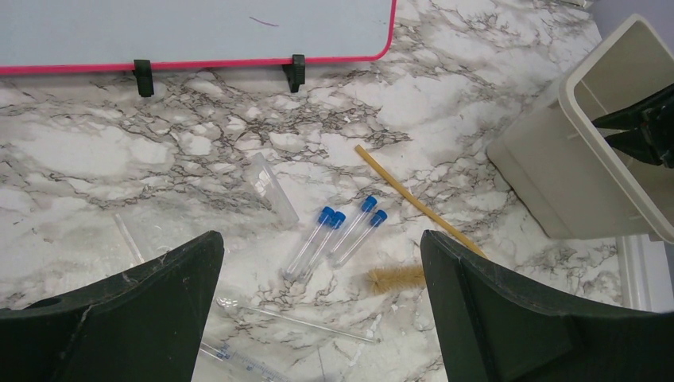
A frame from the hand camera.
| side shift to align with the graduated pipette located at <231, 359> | 9 centimeters to the left |
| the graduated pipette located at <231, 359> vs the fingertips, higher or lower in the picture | lower |
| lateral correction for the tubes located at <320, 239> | left |
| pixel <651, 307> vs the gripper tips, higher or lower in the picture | lower |
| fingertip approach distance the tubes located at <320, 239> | 11 centimeters |
